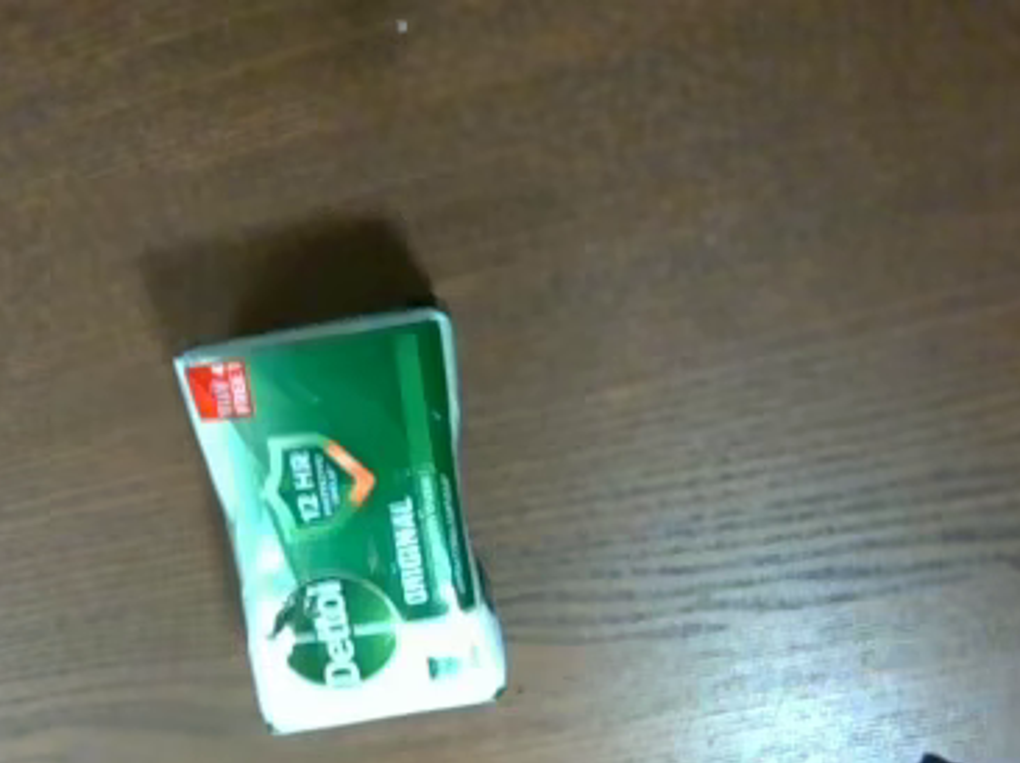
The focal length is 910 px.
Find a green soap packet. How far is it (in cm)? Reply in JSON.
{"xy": [324, 402], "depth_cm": 17.8}
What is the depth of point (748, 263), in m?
0.193
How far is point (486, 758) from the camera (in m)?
0.238
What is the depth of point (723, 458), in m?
0.207
